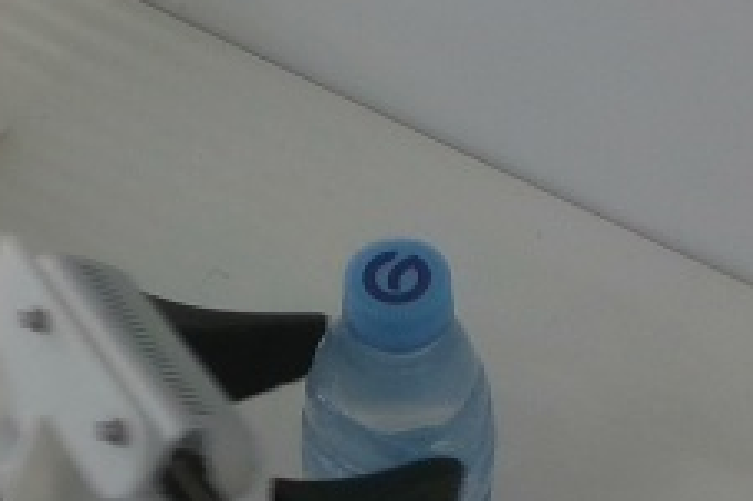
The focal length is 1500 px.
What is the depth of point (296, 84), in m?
0.693
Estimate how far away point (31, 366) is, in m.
0.374
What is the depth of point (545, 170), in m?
0.657
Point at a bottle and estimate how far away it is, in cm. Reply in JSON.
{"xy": [396, 386], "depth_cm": 42.5}
